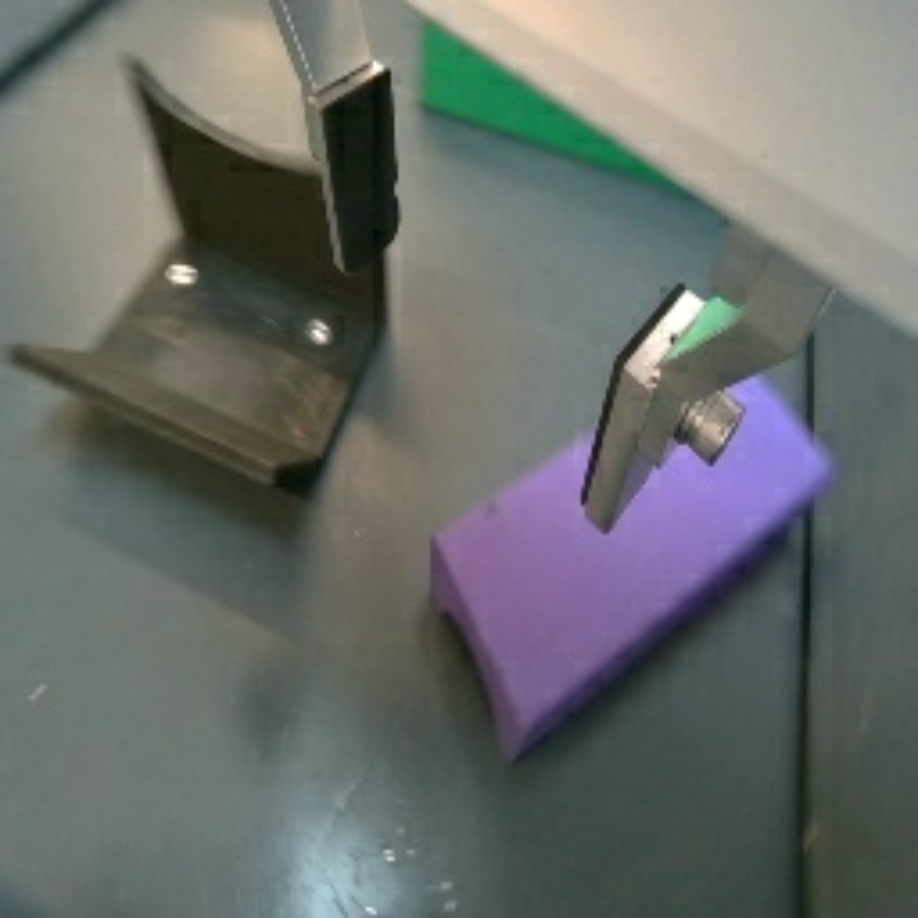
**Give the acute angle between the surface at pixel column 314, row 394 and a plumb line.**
89 degrees

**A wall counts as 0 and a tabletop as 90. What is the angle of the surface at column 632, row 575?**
89 degrees

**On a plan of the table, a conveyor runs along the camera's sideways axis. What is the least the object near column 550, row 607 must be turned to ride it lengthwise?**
30 degrees

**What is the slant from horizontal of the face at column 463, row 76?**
89 degrees

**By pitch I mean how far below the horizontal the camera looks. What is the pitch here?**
56 degrees

